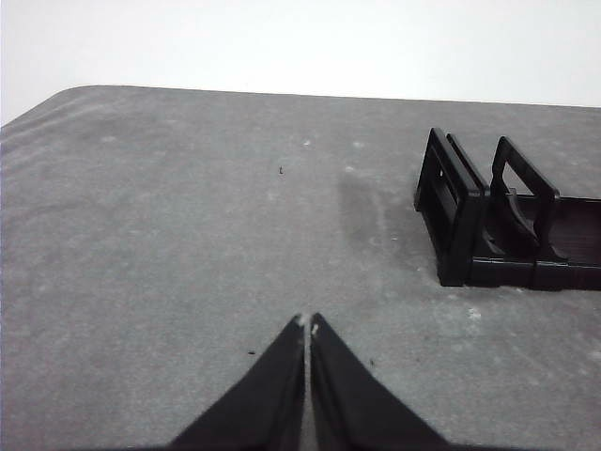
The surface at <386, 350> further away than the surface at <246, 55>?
Nope
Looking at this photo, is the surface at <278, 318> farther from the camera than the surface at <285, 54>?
Nope
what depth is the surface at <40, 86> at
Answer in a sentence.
The camera is 70.7 cm from the surface at <40, 86>.
